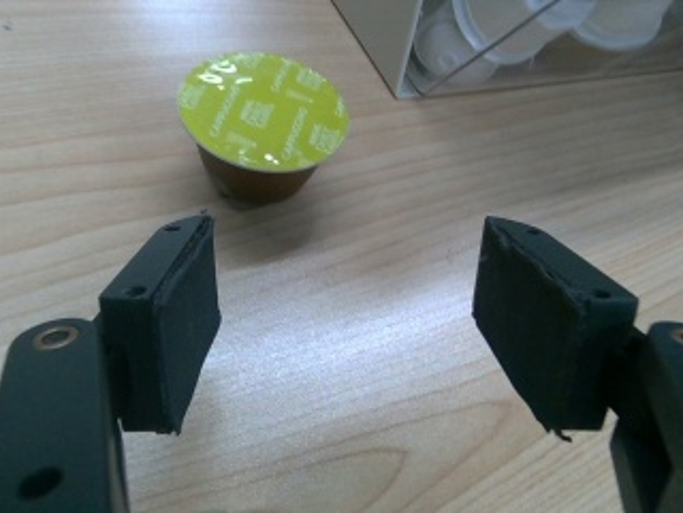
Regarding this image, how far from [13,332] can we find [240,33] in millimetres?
164

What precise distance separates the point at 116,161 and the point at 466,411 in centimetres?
14.6

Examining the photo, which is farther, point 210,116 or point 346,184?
point 346,184

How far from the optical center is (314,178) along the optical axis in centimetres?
18.1

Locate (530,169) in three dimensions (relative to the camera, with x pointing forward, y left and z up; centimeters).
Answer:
(21.5, -8.6, 3.9)

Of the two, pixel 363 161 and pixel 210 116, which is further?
pixel 363 161

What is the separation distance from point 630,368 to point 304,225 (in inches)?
4.51

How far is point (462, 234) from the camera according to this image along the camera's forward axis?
18.5 centimetres

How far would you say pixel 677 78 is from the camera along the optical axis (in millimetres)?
298

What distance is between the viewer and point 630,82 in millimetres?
281

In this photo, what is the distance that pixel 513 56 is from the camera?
0.654 ft

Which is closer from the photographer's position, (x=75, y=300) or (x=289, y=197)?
(x=75, y=300)

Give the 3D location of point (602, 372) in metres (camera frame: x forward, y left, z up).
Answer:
(0.077, -0.042, -0.019)

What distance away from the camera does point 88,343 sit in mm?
67

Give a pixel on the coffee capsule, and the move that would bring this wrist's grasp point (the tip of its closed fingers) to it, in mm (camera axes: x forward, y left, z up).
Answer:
(265, 118), offset (32, 22, 37)

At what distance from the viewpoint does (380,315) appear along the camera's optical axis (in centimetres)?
15.6

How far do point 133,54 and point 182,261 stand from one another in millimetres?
150

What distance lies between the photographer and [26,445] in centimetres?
5.0
